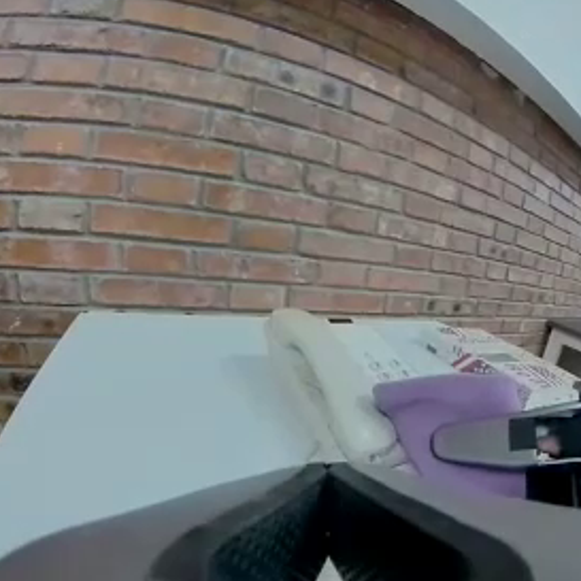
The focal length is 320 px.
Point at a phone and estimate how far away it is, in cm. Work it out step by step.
Pixel: (328, 388)
Edge pixels: (298, 408), (364, 373)
Apparent span = √((364 - 298)² + (408 - 373)²) = 75 px
Physical span ≈ 6.9 cm
Distance = focal length × physical span / apparent span = 320 × 6.9 / 75 = 29.4 cm
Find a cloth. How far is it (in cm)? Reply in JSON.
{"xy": [418, 407], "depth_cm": 22.4}
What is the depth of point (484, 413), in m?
0.206
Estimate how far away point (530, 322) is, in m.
1.121
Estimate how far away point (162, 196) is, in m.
0.486
